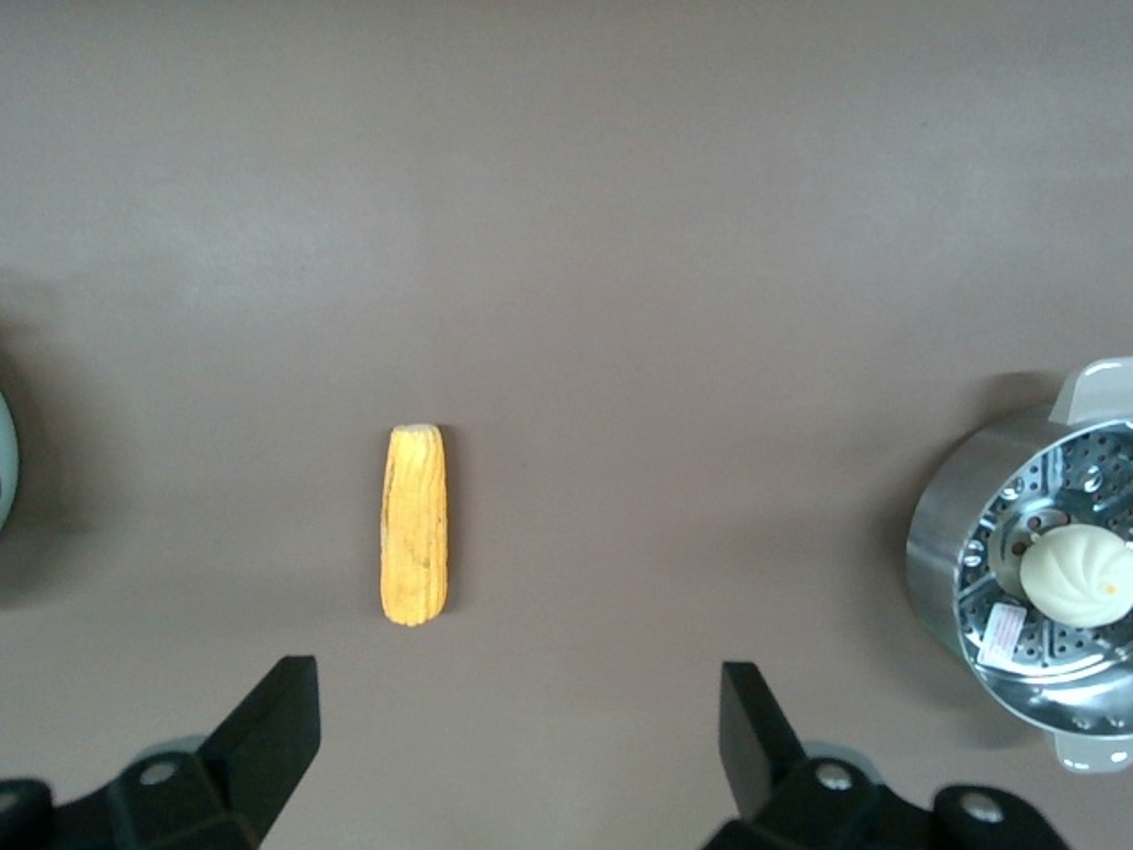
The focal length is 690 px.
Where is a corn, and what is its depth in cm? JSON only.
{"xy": [415, 500], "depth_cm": 50.9}
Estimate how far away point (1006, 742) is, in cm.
57.9
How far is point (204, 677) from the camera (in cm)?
58.3
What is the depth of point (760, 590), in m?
0.560
